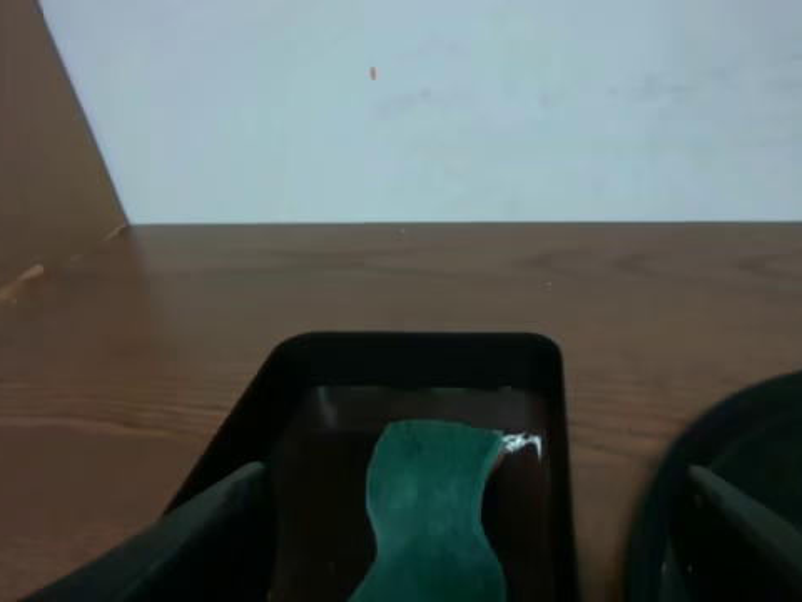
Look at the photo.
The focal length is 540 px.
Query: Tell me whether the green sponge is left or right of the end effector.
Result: left
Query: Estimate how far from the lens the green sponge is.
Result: about 285 millimetres
